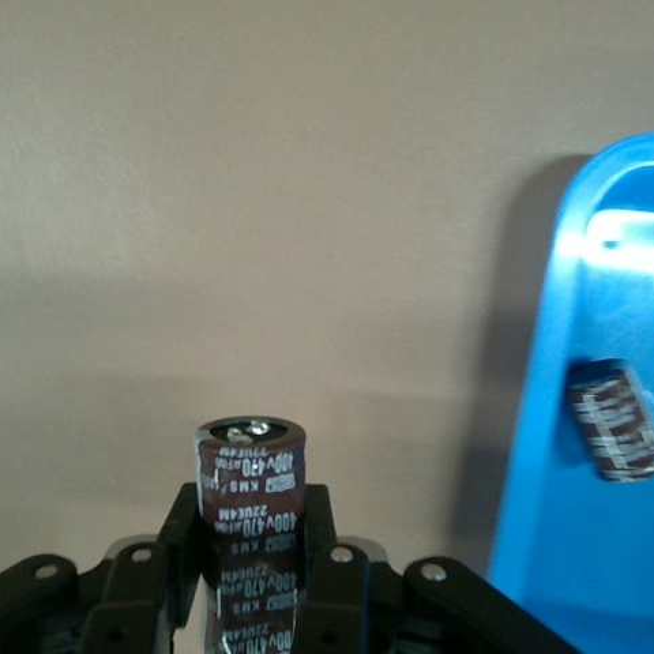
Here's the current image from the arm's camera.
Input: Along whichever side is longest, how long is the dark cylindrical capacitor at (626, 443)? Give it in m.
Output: It measures roughly 0.051m.
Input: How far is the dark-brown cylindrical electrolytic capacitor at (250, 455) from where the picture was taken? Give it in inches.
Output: About 5.0in.
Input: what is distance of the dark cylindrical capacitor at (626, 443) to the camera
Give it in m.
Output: Its depth is about 0.216m.
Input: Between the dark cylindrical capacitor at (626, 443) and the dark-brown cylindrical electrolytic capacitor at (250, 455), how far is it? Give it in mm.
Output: Just about 174mm.
